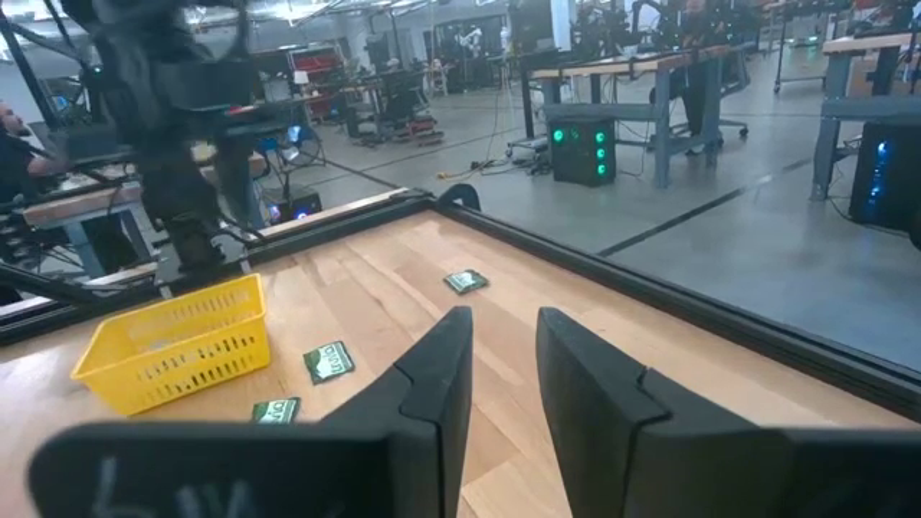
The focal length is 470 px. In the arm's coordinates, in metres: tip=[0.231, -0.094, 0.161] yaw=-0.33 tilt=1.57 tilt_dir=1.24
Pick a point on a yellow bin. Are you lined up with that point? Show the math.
Yellow bin: pixel (183, 344)
Going straight down, the gripper lands: below the picture
Offset right in the picture: about -0.268 m
Offset up in the picture: about 0.245 m
Picture right, in the arm's axes = (cos(yaw), sin(yaw)) = (cos(-0.33), sin(-0.33)) = (0.946, -0.324)
Picture up, in the arm's axes = (-sin(yaw), cos(yaw)) = (0.324, 0.946)
Move = offset right * picture right + offset up * picture up = -0.268 * (0.946, -0.324) + 0.245 * (0.324, 0.946) = (-0.174, 0.319) m
Goal = tip + move = (0.231, -0.094) + (-0.174, 0.319) = (0.057, 0.225) m
Length of the move = sqrt((-0.174)^2 + 0.319^2) = 0.363 m
Lined up (within 0.02 m)? 0.363 >= 0.02, so no
